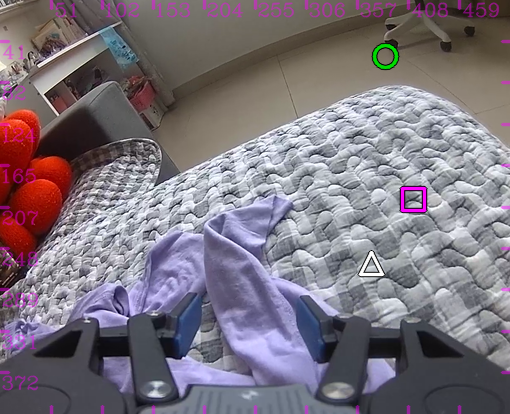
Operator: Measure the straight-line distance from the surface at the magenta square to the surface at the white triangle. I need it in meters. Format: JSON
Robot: {"estimate_m": 0.059}
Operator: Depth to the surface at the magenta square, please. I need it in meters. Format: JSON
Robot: {"estimate_m": 0.198}
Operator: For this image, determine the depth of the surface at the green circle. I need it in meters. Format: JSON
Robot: {"estimate_m": 1.218}
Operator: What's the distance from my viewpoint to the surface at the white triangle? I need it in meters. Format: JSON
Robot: {"estimate_m": 0.179}
